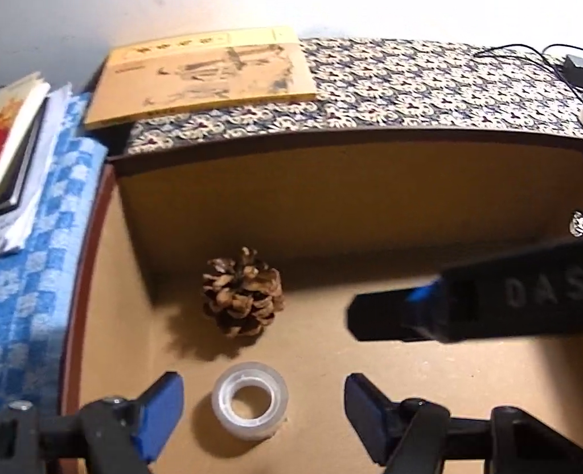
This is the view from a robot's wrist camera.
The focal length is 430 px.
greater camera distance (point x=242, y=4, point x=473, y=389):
point x=242, y=4
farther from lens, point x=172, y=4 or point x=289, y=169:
point x=172, y=4
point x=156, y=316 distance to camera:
26.1 centimeters
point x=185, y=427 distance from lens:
21.8 centimeters
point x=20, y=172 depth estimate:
36.8 centimeters
